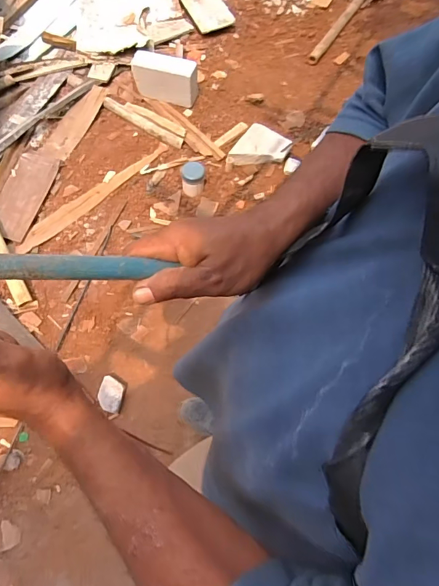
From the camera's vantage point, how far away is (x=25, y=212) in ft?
4.928

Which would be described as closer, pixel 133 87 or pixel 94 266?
pixel 94 266

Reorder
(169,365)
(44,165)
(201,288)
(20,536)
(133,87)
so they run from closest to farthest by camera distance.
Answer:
(201,288) < (20,536) < (169,365) < (44,165) < (133,87)

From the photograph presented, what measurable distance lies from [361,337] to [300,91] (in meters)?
1.921

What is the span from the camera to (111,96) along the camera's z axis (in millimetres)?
1738

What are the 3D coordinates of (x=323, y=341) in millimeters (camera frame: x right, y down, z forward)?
(63, 24, 299)

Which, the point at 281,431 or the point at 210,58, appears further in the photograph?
the point at 210,58

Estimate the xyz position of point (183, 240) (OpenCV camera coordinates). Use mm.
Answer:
(-35, -52, 349)

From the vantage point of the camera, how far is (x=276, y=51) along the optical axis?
1957 millimetres

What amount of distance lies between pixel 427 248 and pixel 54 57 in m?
2.103

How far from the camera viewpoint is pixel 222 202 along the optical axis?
5.353ft

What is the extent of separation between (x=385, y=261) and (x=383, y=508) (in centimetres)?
12.7

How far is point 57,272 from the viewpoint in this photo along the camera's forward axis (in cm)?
30.4

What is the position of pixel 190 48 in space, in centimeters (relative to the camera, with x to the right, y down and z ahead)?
(-16.0, -125.4, 188.6)

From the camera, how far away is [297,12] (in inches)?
80.03

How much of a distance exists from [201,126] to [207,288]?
62.74 inches

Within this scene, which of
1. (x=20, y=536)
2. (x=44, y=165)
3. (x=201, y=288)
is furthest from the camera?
(x=44, y=165)

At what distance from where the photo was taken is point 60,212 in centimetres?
154.2

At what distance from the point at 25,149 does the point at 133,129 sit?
0.477 m

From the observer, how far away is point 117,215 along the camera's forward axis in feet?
5.123

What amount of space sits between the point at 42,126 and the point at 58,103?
0.142 meters

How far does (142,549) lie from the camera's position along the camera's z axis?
337mm

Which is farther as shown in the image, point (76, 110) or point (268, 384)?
point (76, 110)
